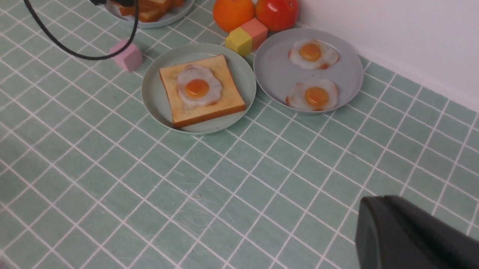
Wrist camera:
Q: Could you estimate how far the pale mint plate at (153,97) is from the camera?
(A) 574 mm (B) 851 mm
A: (A)
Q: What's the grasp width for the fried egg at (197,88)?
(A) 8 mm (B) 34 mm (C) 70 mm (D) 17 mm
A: (C)
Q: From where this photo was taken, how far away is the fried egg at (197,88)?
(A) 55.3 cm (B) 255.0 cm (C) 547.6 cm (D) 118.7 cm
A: (A)
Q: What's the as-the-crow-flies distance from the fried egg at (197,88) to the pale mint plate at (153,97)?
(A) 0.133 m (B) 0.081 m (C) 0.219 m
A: (B)
